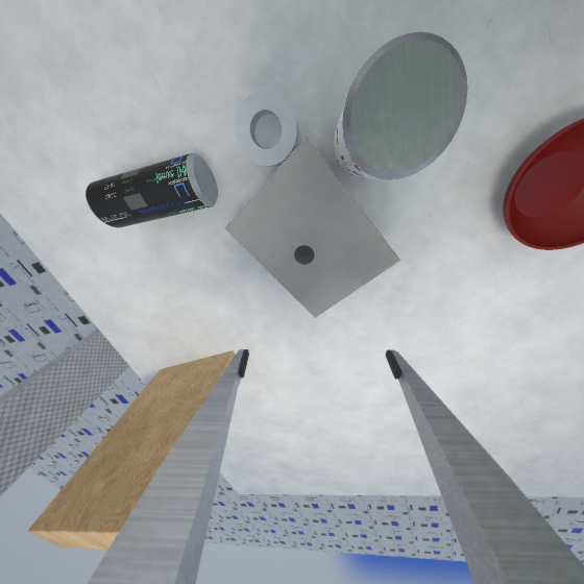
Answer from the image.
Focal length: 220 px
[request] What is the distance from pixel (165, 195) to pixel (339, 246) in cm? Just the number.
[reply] 18.5
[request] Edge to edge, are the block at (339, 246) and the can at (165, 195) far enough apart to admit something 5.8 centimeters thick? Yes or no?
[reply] No.
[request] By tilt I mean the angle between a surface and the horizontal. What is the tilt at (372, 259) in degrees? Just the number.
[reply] 0
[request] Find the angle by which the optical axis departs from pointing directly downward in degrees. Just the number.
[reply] 29
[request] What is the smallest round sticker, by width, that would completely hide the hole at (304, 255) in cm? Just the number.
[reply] 2.1
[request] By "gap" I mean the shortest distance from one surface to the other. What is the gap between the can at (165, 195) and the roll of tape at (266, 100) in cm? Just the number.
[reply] 4.4
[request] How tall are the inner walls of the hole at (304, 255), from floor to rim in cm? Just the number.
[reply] 2.8
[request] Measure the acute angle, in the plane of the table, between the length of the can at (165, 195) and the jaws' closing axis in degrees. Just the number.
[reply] 11
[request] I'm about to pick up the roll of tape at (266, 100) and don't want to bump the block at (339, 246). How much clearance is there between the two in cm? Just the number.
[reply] 0.7
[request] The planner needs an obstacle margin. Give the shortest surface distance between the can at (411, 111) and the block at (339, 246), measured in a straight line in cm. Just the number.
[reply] 1.1
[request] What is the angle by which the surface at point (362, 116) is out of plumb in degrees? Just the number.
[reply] 90
